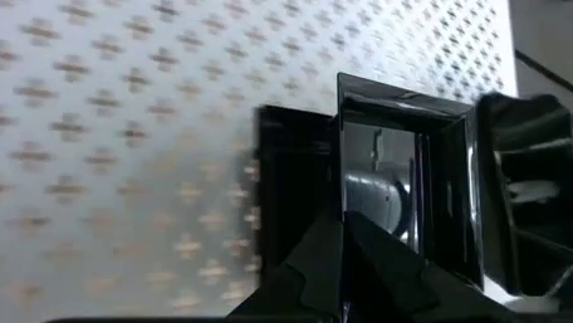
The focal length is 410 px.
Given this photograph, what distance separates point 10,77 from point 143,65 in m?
0.033

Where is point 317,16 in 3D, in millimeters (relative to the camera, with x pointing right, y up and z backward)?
(13, 59, -166)

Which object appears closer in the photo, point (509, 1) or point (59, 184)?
point (59, 184)

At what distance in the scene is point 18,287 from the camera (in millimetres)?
98

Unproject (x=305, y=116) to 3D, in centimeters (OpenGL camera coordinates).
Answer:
(0.8, 1.7, -15.4)

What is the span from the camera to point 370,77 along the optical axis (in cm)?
18.0

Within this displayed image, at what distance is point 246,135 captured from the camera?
14.0 cm

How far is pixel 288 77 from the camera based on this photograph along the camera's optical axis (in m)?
0.153

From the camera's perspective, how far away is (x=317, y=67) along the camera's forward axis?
163mm

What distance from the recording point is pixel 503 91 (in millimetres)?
250

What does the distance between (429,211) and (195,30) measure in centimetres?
9.8

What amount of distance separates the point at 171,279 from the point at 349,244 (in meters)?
0.057

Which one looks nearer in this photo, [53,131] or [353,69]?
[53,131]

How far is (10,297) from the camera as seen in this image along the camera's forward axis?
9.7 cm

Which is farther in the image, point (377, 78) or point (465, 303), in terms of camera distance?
point (377, 78)

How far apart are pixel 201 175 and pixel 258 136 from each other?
0.025 meters

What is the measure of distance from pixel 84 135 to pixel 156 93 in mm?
23

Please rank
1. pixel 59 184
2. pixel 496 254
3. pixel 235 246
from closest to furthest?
1. pixel 59 184
2. pixel 235 246
3. pixel 496 254

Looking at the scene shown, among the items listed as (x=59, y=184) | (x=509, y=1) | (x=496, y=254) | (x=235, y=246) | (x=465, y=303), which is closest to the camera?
(x=465, y=303)

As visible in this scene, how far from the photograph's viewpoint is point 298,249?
3.20 inches

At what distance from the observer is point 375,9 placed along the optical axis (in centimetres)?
18.8

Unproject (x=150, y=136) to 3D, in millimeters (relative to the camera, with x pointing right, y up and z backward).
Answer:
(-39, 7, -121)

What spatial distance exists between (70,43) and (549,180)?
0.225 meters
